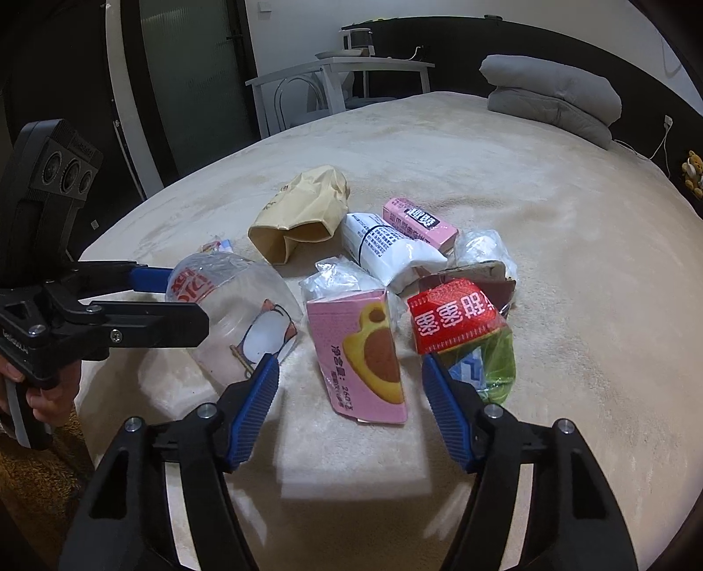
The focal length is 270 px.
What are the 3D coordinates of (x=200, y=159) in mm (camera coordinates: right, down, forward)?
(-774, -696, 1139)

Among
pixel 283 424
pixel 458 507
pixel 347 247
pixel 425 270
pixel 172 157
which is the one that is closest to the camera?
pixel 458 507

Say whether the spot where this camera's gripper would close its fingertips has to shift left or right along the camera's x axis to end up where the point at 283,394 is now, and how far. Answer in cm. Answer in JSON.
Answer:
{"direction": "left", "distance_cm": 3.7}

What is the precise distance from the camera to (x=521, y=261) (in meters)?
0.19

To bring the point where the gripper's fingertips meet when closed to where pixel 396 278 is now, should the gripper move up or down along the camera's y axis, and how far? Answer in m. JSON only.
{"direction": "up", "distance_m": 0.045}

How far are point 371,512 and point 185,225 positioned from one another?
352mm

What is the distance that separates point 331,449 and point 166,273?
15.8cm

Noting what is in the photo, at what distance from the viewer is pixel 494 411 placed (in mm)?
71

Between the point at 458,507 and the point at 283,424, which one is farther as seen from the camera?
the point at 283,424

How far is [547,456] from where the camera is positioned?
0.05 m

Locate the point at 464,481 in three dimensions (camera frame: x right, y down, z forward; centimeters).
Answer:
(5.5, 8.9, 9.5)

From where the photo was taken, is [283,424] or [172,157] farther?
[172,157]

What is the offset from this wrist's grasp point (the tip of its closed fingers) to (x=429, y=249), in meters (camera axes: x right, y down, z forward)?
(0.054, -0.065, 0.047)

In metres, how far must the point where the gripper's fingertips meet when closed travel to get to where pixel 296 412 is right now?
0.04

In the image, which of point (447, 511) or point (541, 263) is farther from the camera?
point (541, 263)

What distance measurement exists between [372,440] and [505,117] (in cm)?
114.6

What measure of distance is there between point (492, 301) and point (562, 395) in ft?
0.25

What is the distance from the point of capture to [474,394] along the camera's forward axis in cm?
8.2

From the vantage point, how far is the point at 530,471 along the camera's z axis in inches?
3.49

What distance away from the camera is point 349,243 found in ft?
0.68

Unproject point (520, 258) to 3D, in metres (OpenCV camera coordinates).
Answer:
(0.141, -0.027, 0.188)

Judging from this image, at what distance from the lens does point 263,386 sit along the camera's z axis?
95mm

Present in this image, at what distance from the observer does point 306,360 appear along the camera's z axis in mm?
157

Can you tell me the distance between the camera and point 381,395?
111 mm

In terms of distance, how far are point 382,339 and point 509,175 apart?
1.136ft

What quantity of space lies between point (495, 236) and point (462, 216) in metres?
0.08

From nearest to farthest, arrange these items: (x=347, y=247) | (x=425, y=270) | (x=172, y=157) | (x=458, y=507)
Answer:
(x=458, y=507) → (x=425, y=270) → (x=347, y=247) → (x=172, y=157)
